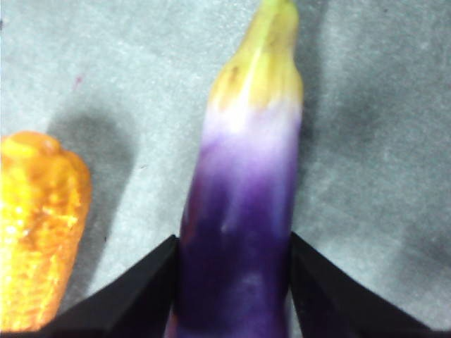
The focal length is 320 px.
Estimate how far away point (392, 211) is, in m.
0.125
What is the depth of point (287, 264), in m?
0.102
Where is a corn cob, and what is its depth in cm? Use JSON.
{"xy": [46, 184], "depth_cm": 11.0}
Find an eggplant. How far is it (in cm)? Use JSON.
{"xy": [232, 286], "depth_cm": 9.2}
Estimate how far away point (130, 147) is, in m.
0.137
